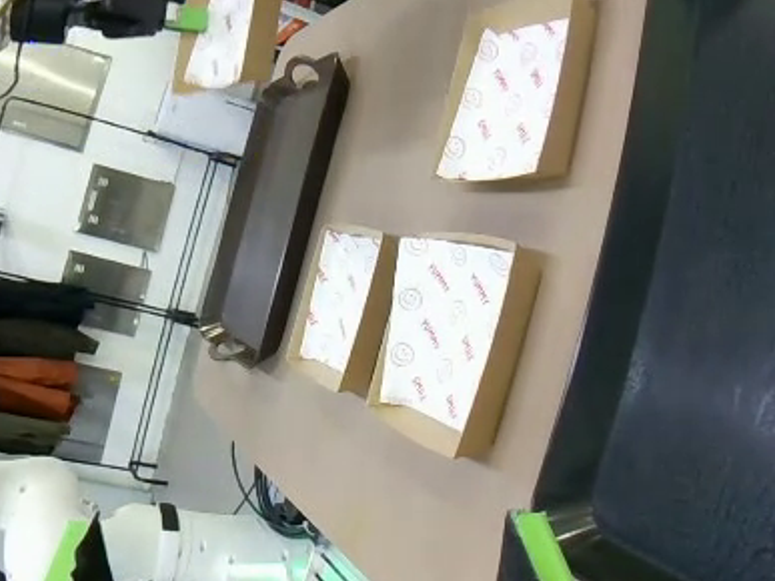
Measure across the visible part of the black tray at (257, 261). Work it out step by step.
Actual span: about 41.8 cm
Edge pixels: (232, 360), (312, 60)
Apparent span = sqrt((312 - 232)^2 + (360 - 60)^2) = 310 px
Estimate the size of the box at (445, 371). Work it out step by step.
Actual span: about 15.4 cm
Edge pixels: (430, 448), (474, 236)
Apparent span = sqrt((474 - 430)^2 + (448 - 236)^2) = 217 px
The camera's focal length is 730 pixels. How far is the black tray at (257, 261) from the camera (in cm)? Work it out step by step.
Depth = focal length * actual span / apparent span = 730 * 41.8 / 310 = 98.4 cm
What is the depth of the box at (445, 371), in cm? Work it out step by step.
Depth = focal length * actual span / apparent span = 730 * 15.4 / 217 = 51.8 cm
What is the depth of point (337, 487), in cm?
64.1
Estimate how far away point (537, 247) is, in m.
0.466
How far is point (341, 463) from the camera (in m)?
0.646
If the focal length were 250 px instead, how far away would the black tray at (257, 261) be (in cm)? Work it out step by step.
Depth = focal length * actual span / apparent span = 250 * 41.8 / 310 = 33.7 cm
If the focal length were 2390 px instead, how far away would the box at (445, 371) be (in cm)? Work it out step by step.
Depth = focal length * actual span / apparent span = 2390 * 15.4 / 217 = 169.6 cm
